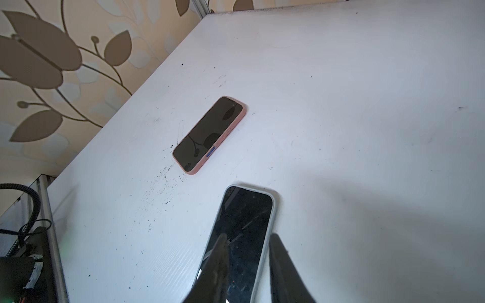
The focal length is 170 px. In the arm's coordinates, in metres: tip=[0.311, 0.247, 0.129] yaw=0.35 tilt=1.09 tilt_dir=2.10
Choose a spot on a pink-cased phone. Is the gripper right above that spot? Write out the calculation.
Pink-cased phone: at (210, 131)
Spot straight below the gripper: (282, 256)
Gap right in the image ≈ -0.107 m
Gap up in the image ≈ 0.185 m
Image right, in the arm's axes = (cos(yaw), sin(yaw)) = (cos(0.35), sin(0.35)) = (0.939, 0.343)
Image up, in the arm's axes = (-sin(yaw), cos(yaw)) = (-0.343, 0.939)
Move = gap right × image right + gap up × image up = -0.107 × (0.939, 0.343) + 0.185 × (-0.343, 0.939) = (-0.164, 0.137) m
Goal = tip + move = (0.311, 0.247) + (-0.164, 0.137) = (0.147, 0.384) m
Length of the move = √((-0.164)² + 0.137²) = 0.214 m
Lined up (within 0.02 m)? 0.214 ≥ 0.02, so no
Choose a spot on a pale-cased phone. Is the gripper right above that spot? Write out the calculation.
Pale-cased phone: at (246, 209)
Spot straight below the gripper: (282, 256)
Gap right in the image ≈ -0.038 m
Gap up in the image ≈ 0.048 m
Image right, in the arm's axes = (cos(yaw), sin(yaw)) = (cos(0.35), sin(0.35)) = (0.939, 0.343)
Image up, in the arm's axes = (-sin(yaw), cos(yaw)) = (-0.343, 0.939)
Move = gap right × image right + gap up × image up = -0.038 × (0.939, 0.343) + 0.048 × (-0.343, 0.939) = (-0.052, 0.032) m
Goal = tip + move = (0.311, 0.247) + (-0.052, 0.032) = (0.259, 0.279) m
Length of the move = √((-0.052)² + 0.032²) = 0.061 m
Lined up (within 0.02 m)? 0.061 ≥ 0.02, so no
